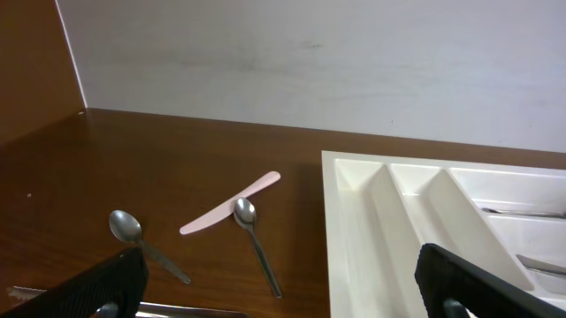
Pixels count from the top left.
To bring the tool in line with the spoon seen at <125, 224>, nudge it left.
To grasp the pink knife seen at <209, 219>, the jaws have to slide left.
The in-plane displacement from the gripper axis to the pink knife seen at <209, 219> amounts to 9 centimetres left and 15 centimetres down.
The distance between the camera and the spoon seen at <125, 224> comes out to 32 centimetres.
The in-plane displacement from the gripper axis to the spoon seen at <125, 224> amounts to 18 centimetres left and 13 centimetres down.
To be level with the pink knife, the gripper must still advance 22 centimetres.
